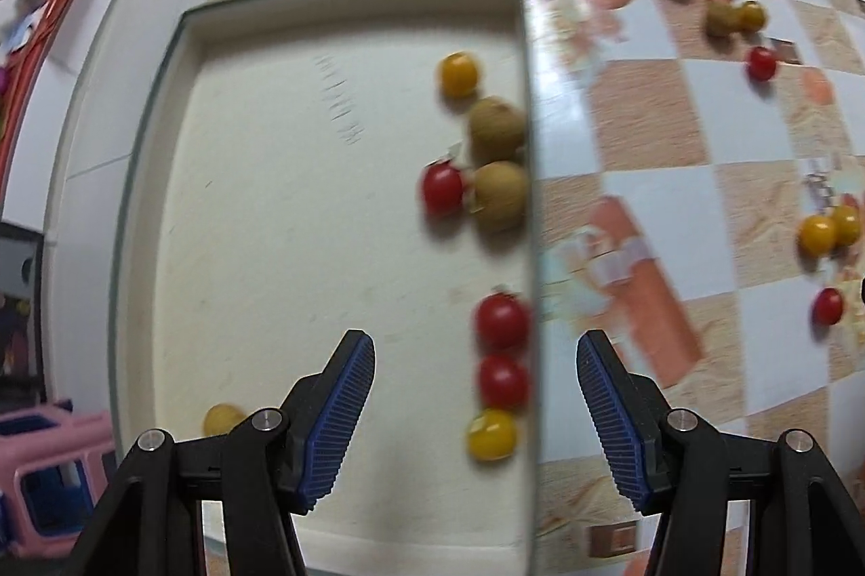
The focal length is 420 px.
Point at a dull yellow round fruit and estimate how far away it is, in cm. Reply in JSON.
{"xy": [495, 122], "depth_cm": 17.5}
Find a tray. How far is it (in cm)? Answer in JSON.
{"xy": [273, 230], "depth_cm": 18.9}
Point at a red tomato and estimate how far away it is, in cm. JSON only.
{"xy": [503, 380], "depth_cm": 15.9}
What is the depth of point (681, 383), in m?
0.17
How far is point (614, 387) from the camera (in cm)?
8.7
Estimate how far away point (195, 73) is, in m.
0.21
